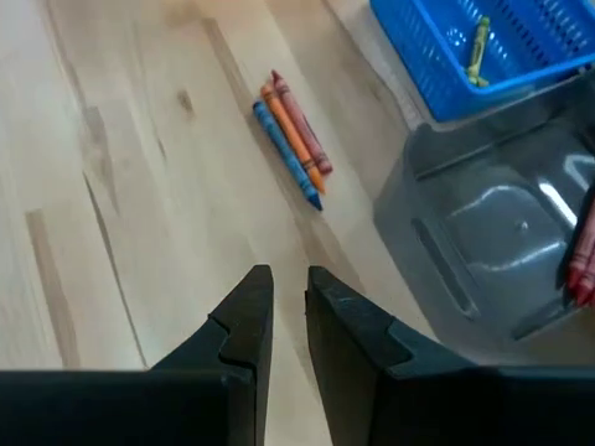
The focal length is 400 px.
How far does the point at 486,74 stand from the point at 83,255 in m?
0.32

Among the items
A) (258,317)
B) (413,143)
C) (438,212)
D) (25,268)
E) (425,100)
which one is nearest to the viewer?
(258,317)

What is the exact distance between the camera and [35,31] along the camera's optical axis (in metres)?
0.29

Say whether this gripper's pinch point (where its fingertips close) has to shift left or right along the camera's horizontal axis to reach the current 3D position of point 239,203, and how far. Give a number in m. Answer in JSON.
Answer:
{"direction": "left", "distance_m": 0.039}

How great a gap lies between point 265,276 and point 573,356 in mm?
248

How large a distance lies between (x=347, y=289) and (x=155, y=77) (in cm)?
26.3

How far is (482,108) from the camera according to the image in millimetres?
284

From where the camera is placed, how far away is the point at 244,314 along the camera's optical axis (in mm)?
76

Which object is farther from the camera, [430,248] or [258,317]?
[430,248]

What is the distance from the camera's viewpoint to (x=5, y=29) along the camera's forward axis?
0.945 ft

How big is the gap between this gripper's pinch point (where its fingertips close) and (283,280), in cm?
14.9

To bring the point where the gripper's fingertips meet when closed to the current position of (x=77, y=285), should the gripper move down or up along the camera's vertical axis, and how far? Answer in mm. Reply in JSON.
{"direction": "down", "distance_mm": 22}

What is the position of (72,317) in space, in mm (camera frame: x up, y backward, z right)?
(-58, -233, -137)

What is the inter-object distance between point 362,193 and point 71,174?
0.656 feet

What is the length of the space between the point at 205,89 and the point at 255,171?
0.250 ft

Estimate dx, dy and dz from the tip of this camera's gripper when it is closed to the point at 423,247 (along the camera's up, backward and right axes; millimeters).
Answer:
(5, -111, 66)

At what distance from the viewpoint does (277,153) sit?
0.28 metres

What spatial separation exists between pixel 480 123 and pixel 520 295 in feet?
0.37

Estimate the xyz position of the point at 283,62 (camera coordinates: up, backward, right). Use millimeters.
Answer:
(124, -309, -12)

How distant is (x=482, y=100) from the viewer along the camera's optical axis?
26.2 centimetres

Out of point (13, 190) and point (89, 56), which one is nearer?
point (13, 190)

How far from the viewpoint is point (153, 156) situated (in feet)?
0.89

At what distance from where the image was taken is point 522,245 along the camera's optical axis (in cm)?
28.6

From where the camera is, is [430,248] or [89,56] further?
[89,56]

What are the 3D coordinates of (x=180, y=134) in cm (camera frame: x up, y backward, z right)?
(6.3, -28.0, -8.4)

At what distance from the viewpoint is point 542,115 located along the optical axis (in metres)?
0.31

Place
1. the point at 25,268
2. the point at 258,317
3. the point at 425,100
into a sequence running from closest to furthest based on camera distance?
the point at 258,317
the point at 25,268
the point at 425,100
